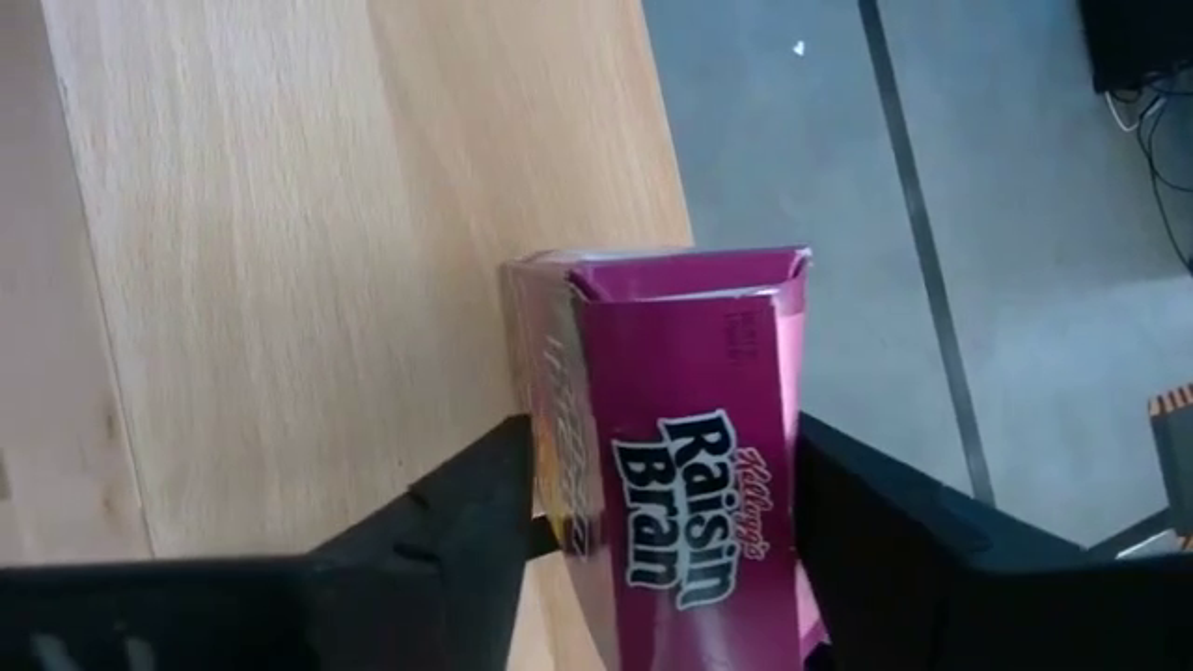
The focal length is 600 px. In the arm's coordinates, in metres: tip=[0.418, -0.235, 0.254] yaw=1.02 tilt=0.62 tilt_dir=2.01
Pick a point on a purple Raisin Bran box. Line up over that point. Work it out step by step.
Purple Raisin Bran box: pixel (657, 336)
Spot straight below the gripper: (667, 438)
Error right in the picture: about -0.015 m
Error up in the picture: about 0.014 m
Picture right, in the arm's axes = (cos(yaw), sin(yaw)) = (cos(1.02), sin(1.02)) = (0.523, 0.852)
Picture up, in the arm's axes = (-sin(yaw), cos(yaw)) = (-0.852, 0.523)
Move = error right * picture right + error up * picture up = -0.015 * (0.523, 0.852) + 0.014 * (-0.852, 0.523) = (-0.020, -0.005) m
New position = tip + move = (0.418, -0.235) + (-0.020, -0.005) = (0.398, -0.240) m
Distance to move = sqrt((-0.020)^2 + (-0.005)^2) = 0.021 m
Lined up before the move (within 0.02 m)? 0.021 >= 0.02, so no
